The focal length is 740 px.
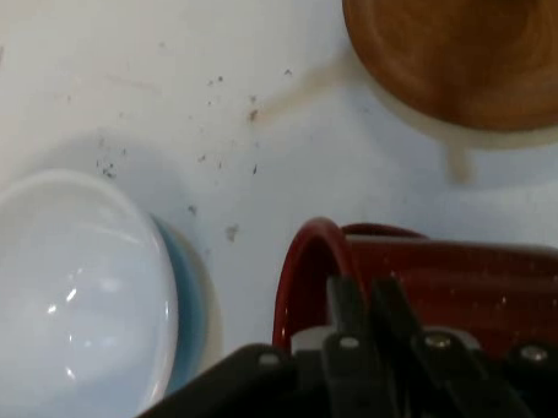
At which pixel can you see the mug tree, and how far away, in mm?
(492, 36), 310 mm

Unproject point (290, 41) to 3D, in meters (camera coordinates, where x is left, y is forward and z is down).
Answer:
(-0.006, 0.374, -0.085)

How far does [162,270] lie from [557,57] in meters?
0.178

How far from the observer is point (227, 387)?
0.126m

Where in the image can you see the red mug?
[492, 281]

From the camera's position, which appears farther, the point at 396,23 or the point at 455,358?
the point at 396,23

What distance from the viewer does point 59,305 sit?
0.372 m

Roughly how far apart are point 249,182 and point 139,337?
0.314 feet

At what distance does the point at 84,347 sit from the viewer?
1.217ft

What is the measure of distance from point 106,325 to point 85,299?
17mm

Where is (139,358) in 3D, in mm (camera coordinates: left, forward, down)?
(69, 367, 74)

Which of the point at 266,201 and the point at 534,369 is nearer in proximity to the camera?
the point at 534,369

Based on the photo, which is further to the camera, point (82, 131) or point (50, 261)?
point (82, 131)

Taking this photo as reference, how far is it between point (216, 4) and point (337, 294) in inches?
10.81

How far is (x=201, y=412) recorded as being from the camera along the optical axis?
0.391ft

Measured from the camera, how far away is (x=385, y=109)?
1.133ft

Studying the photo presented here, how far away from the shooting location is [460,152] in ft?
1.074

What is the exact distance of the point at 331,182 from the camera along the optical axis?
1.155ft

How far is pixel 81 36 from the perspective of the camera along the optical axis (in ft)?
1.445
